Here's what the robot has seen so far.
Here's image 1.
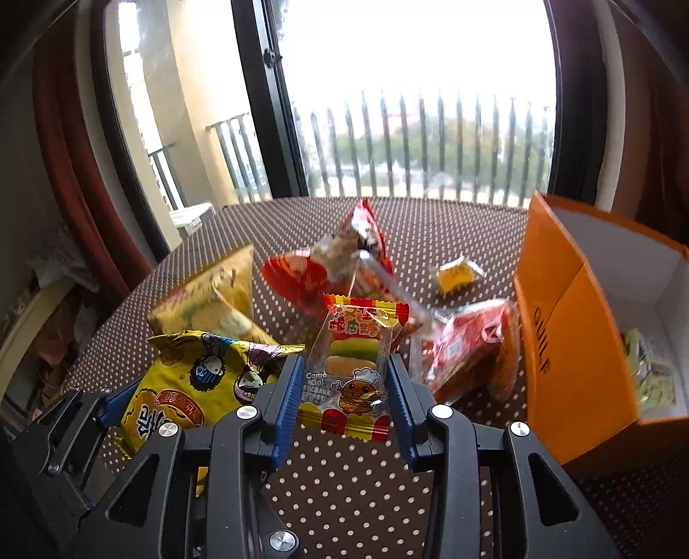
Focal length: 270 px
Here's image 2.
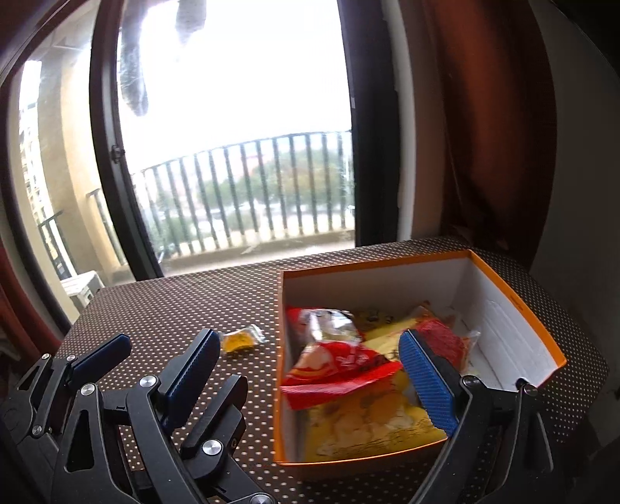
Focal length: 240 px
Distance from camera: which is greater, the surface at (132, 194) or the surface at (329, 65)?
Farther: the surface at (132, 194)
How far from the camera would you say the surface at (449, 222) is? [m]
Around 0.552m.
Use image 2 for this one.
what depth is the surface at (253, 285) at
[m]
Somewhere near 0.479m.
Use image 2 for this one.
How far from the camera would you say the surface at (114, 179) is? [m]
The surface at (114, 179) sits about 0.468m away.
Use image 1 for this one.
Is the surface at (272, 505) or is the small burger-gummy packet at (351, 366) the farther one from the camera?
The surface at (272, 505).
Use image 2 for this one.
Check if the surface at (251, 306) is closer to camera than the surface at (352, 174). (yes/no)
Yes.
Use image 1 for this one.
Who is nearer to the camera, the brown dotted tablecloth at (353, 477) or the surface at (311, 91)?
Should be the brown dotted tablecloth at (353, 477).
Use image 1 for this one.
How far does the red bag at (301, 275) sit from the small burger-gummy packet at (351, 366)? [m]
Approximately 0.152m.
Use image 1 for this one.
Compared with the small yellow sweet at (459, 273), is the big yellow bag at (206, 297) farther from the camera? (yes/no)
No.
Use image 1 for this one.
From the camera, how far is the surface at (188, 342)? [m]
Maybe 0.110m.
